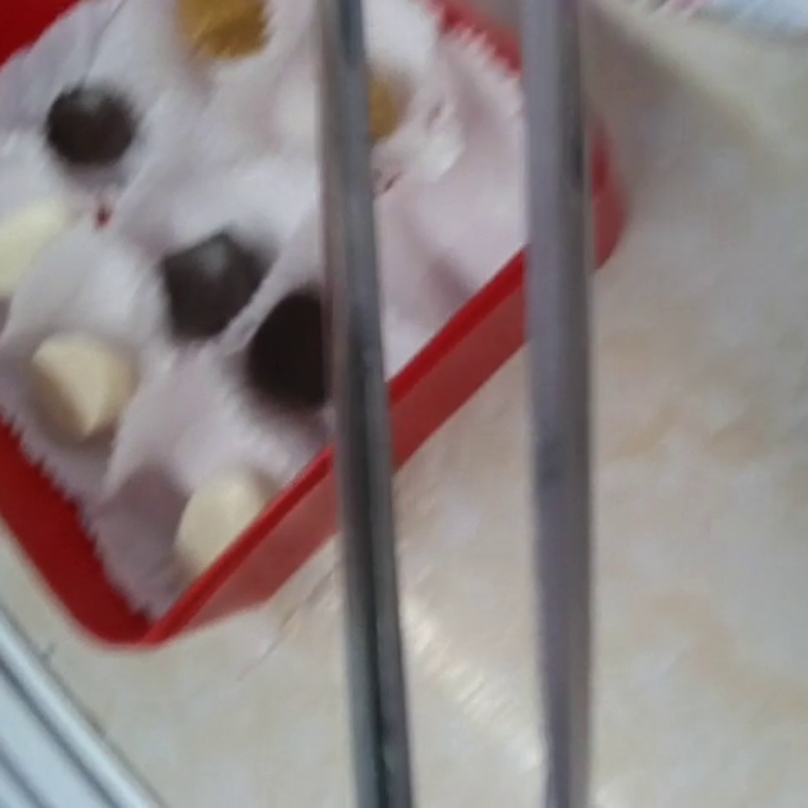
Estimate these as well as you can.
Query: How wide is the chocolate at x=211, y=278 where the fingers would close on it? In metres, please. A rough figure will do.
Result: Maybe 0.03 metres.
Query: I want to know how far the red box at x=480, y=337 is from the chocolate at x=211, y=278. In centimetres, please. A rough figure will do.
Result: approx 9 centimetres
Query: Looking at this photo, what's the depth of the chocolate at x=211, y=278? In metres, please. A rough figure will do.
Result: Maybe 0.24 metres.
